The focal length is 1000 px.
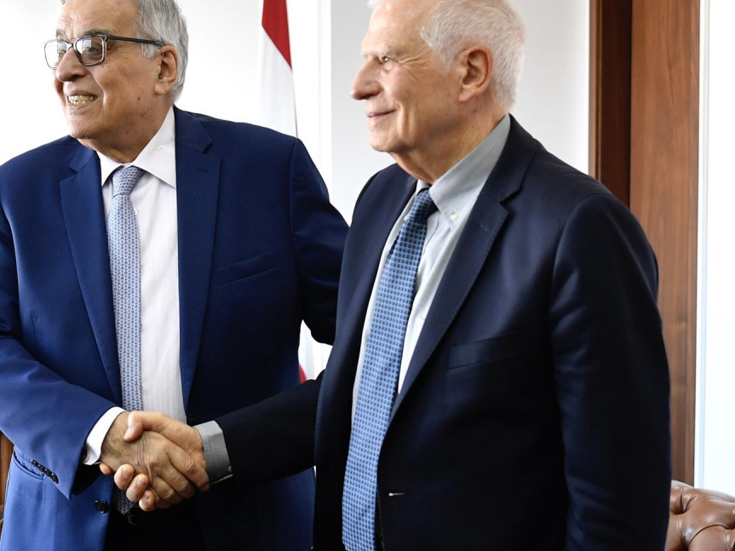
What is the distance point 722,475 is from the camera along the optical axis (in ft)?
11.1

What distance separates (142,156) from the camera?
1767 mm

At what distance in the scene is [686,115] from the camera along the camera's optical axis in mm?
3828

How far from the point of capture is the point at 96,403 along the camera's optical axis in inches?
62.8

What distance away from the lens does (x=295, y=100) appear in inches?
195

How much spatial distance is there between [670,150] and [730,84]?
25.7 inches

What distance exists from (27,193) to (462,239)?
83 cm

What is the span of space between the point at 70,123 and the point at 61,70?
0.30 ft

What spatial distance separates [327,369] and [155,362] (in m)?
0.33

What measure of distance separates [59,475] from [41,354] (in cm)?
24

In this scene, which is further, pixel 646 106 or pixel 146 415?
pixel 646 106

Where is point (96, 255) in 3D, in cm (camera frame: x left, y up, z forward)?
(46, 3, 168)

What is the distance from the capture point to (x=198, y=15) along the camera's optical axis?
5531 millimetres

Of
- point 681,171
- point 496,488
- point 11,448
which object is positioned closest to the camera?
point 496,488

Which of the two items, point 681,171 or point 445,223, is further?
point 681,171

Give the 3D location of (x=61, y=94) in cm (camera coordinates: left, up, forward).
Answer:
(53, 31, 172)

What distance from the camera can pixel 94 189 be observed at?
174cm

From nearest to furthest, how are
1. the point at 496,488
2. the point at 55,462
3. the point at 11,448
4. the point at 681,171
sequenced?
the point at 496,488
the point at 55,462
the point at 11,448
the point at 681,171

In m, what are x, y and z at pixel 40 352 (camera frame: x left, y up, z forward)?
(0.57, -0.13, 1.72)

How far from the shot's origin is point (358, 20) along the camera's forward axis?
13.7 ft

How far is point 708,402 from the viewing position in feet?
11.3

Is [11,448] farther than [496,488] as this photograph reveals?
Yes

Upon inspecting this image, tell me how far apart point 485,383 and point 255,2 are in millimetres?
4664
